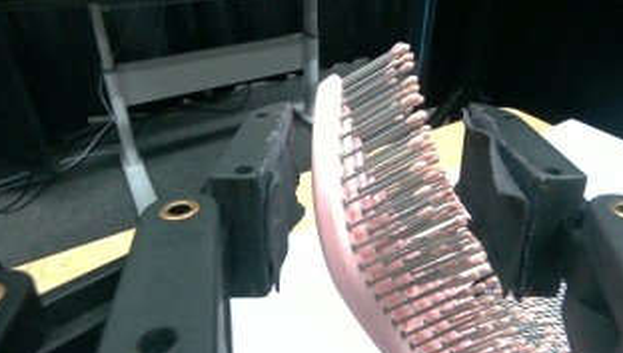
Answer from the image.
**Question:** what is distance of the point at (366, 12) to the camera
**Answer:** The z-distance from the camera to the point at (366, 12) is 2.24 m.

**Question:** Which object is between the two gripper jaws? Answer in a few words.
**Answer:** a hairbrush

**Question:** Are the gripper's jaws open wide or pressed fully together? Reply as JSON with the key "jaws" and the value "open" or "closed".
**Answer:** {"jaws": "open"}

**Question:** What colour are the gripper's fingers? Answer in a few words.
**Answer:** black

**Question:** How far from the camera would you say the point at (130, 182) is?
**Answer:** The camera's distance to the point at (130, 182) comes out to 1.54 m.

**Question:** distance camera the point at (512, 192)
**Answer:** The point at (512, 192) sits 0.08 m from the camera.

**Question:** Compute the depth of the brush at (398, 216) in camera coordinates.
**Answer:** The z-distance from the camera to the brush at (398, 216) is 0.09 m.

